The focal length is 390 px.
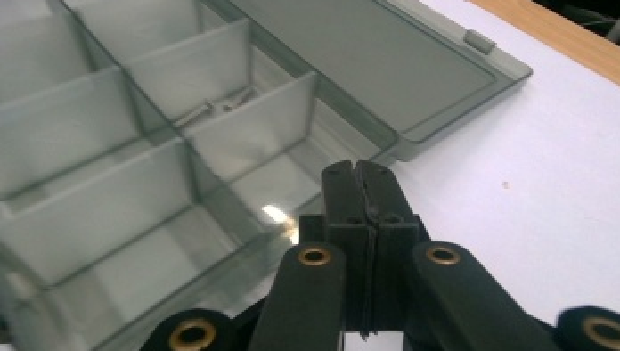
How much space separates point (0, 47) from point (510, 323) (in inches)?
8.28

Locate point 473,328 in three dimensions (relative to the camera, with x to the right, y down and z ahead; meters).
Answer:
(0.022, 0.021, 0.053)

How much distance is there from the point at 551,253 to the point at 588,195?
1.87 inches

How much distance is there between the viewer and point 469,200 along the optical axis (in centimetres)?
18.5

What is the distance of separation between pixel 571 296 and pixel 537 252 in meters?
0.02

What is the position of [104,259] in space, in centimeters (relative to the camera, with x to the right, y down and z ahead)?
(-7.9, 3.2, 15.0)

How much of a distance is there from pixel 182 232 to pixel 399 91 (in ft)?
0.47

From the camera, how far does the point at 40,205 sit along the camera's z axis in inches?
4.53

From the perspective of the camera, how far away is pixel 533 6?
349mm

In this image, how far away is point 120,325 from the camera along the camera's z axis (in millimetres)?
137

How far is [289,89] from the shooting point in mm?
160

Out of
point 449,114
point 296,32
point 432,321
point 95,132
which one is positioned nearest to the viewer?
point 432,321

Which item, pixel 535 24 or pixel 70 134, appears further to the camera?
pixel 535 24

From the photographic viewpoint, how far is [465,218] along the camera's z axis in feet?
0.59

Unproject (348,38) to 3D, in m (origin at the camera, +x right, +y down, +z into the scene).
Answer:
(0.026, -0.091, 0.255)

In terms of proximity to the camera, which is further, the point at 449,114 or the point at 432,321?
the point at 449,114

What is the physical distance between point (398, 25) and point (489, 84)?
0.250 feet

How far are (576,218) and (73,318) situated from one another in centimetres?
21.9

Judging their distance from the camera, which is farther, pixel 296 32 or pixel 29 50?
pixel 296 32

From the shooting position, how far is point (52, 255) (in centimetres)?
13.2

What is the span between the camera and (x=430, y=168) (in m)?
0.20

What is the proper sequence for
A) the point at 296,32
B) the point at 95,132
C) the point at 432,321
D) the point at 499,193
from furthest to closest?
the point at 296,32
the point at 499,193
the point at 95,132
the point at 432,321

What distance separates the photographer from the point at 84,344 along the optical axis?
13.2cm
